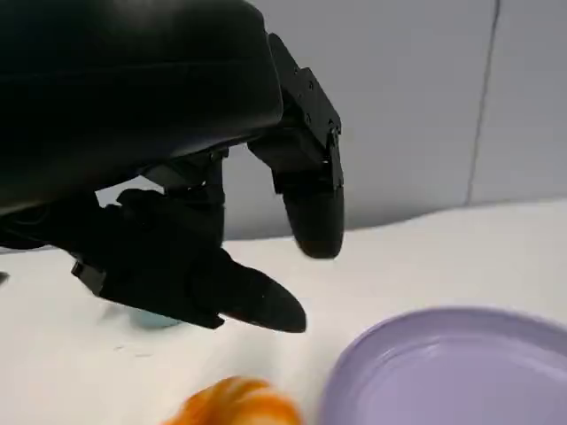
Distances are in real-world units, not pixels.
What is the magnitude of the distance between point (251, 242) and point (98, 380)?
223mm

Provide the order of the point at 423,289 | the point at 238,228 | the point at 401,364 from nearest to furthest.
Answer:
the point at 401,364
the point at 423,289
the point at 238,228

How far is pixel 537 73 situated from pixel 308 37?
247 mm

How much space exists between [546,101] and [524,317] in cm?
27.8

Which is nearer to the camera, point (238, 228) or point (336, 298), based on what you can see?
point (336, 298)

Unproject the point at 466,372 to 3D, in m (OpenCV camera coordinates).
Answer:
(0.114, 0.102, 0.220)

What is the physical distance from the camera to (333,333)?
0.912 ft

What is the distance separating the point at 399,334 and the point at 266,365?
9.8cm

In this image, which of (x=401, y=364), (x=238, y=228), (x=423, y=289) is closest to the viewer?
(x=401, y=364)

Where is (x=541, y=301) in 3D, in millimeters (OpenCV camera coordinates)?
(210, 73, 286)

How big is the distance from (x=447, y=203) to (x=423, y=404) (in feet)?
0.96

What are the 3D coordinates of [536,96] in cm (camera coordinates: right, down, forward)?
(27.2, -13.0, 37.8)

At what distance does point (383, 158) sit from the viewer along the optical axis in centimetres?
40.4

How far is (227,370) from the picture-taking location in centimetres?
25.4

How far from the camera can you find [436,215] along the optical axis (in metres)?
0.45

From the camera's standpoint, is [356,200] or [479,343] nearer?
[479,343]

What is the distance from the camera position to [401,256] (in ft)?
1.23

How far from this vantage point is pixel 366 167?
408 millimetres

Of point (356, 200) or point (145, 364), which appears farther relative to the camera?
point (356, 200)

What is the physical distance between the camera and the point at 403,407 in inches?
8.06

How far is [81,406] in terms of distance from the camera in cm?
23.7

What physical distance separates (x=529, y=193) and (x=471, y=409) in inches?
13.39

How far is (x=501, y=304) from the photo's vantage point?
0.939 ft
